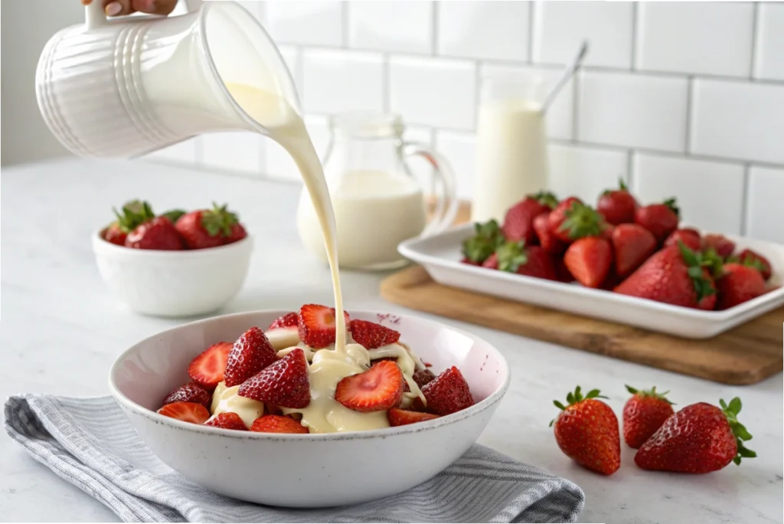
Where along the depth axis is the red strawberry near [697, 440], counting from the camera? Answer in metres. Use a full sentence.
The distance between the camera and the red strawberry near [697, 440] comes out to 0.766 meters.
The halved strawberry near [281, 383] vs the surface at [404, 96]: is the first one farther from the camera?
No.
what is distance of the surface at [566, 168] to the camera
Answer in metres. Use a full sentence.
The z-distance from the camera to the surface at [566, 168] is 1.284 meters.
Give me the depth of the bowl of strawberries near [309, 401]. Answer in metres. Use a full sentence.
In this image, the depth of the bowl of strawberries near [309, 401] is roughly 0.736 meters.
